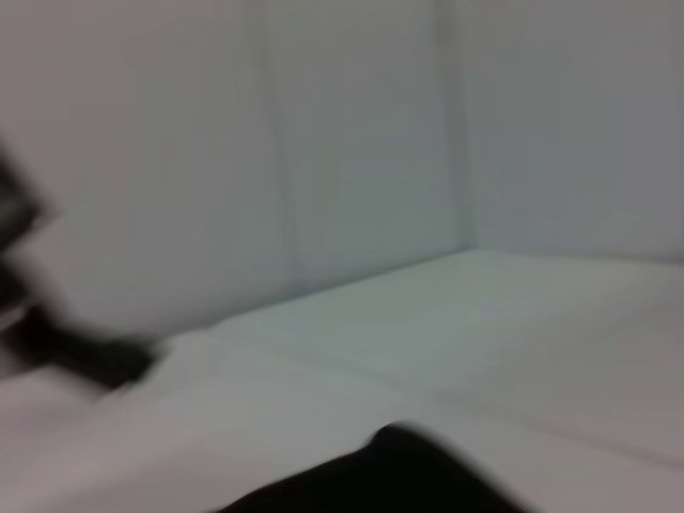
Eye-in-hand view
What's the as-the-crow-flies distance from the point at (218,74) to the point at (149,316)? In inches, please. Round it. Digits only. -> 14
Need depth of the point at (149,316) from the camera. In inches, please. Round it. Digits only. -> 34
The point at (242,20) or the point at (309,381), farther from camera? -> point at (242,20)
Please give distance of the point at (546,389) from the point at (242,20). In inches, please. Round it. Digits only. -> 26
